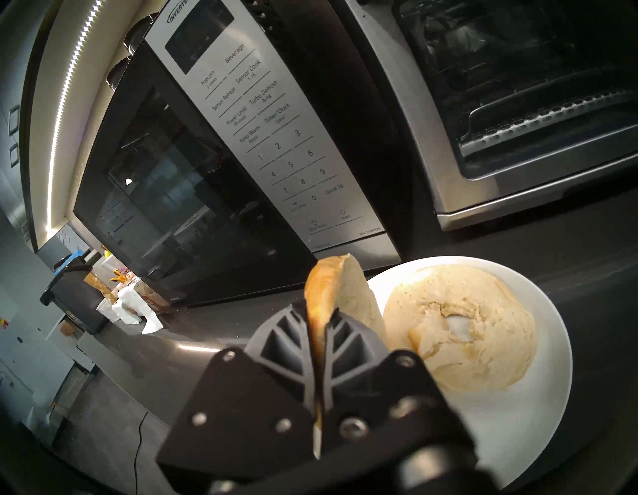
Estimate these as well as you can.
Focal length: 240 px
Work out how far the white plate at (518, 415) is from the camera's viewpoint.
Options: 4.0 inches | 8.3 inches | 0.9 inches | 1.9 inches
4.0 inches
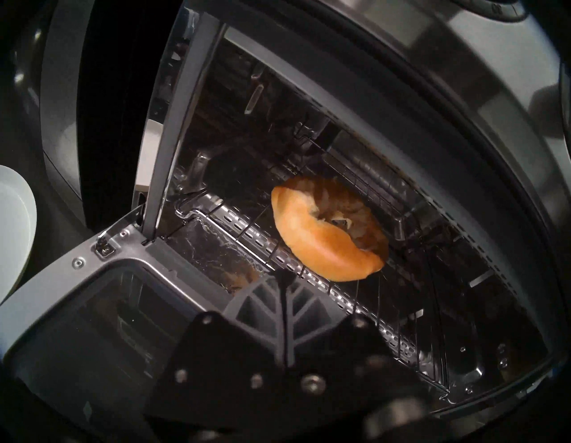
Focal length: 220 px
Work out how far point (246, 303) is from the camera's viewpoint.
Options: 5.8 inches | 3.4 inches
3.4 inches
